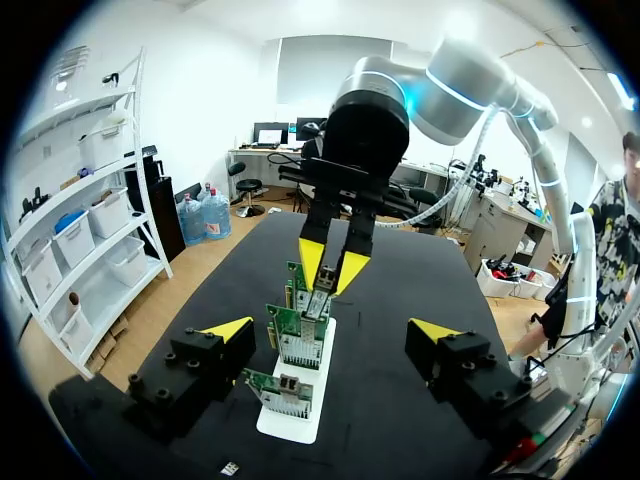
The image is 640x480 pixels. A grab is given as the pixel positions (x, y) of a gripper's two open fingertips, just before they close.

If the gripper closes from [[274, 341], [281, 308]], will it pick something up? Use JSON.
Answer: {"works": true}

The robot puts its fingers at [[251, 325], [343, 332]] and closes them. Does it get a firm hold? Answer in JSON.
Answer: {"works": false, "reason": "misses"}

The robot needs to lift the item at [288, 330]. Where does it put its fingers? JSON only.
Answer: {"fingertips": [[257, 306], [338, 317]]}

